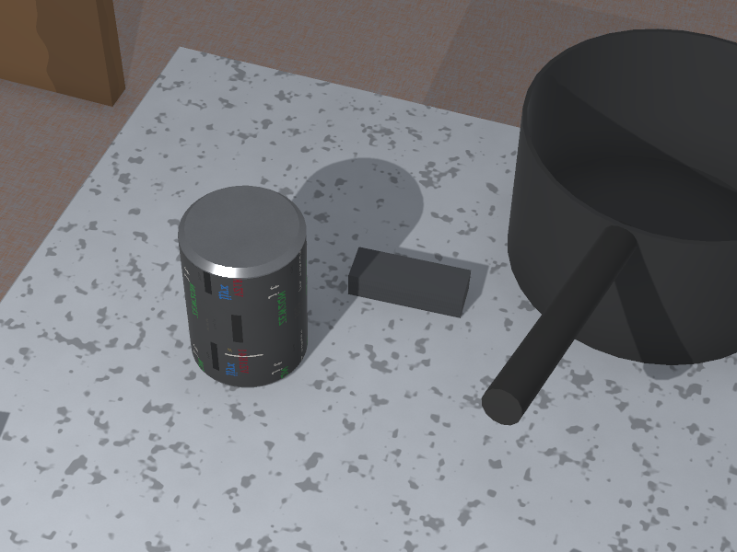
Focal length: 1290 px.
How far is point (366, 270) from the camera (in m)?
0.846
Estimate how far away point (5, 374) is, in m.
0.805
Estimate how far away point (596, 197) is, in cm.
91.9
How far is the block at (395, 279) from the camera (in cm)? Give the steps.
Physical span ≈ 7.8 cm
Opposite edges: (350, 270), (466, 294)
Span in pixels = √((466 − 350)² + (294 − 270)²) = 118 px
Depth = focal length × physical span / span in pixels = 1290 × 7.8 / 118 = 85.3 cm
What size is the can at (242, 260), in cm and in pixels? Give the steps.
Physical span ≈ 12.6 cm
Opposite edges: (241, 186), (244, 387)
Span in pixels = √((244 − 241)² + (387 − 186)²) = 201 px
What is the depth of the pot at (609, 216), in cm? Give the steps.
Physical span ≈ 21.5 cm
Opposite edges: (609, 33), (609, 353)
Span in pixels = 353 − 33 = 320 px
Depth = focal length × physical span / span in pixels = 1290 × 21.5 / 320 = 86.7 cm
